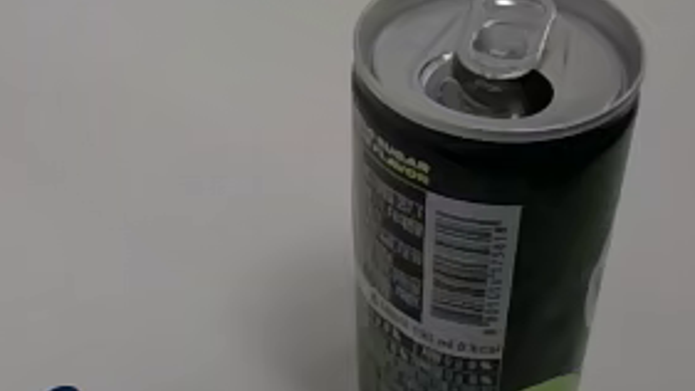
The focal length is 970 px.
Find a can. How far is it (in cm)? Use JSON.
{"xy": [488, 147], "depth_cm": 15.9}
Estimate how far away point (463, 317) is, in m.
0.185
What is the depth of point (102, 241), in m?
0.275
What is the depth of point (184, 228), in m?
0.279
